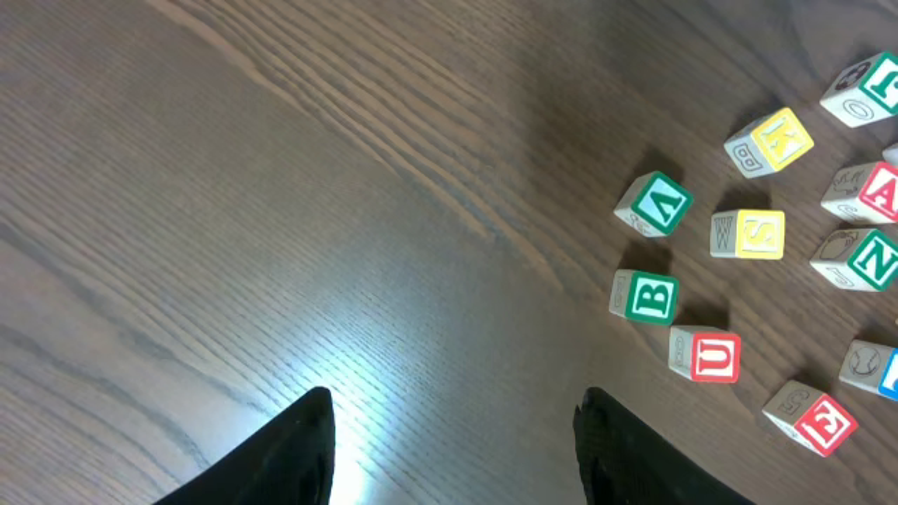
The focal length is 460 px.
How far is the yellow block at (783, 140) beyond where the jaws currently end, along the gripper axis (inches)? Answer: Roughly 8.4 in.
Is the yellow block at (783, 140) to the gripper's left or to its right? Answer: right
